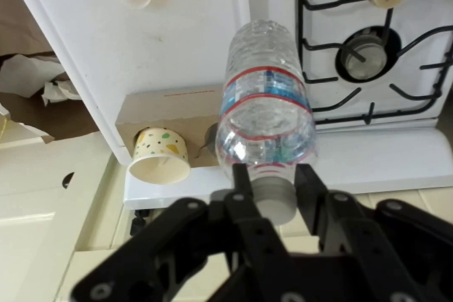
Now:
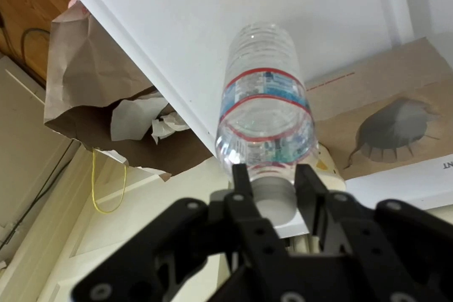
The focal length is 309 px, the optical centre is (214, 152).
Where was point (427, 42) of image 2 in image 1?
hidden
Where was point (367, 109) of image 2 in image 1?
[213, 118]
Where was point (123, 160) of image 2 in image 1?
[5, 112]
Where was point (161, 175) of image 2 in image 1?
[43, 137]
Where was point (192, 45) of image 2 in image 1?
[97, 32]
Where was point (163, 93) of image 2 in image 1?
[62, 64]
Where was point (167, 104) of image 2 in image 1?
[64, 72]
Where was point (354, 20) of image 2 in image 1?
[221, 55]
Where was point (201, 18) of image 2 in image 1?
[109, 14]
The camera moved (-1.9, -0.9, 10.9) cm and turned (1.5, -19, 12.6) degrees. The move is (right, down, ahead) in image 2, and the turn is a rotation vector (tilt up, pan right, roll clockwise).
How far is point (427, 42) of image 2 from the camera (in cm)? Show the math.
In image 1: hidden, so can't triangulate
Depth by eye: about 30.9 cm
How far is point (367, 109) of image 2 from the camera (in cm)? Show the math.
In image 1: (213, 118)
Lens distortion: small
With the camera's turn undone = (213, 118) rotated by (-1.5, 19, -12.6) degrees = (311, 114)
Shift in x = 311 - 367 = -56 px
Pixels from centre = 311 - 214 = 97 px
Depth = (focal length * move right - pixels from centre * move ahead) / shift = (309 * (-1.9) - 97 * 10.9) / (-56) = (-587.1 - 1057.3) / (-56) = -1644.4 / (-56) = 29.4 cm
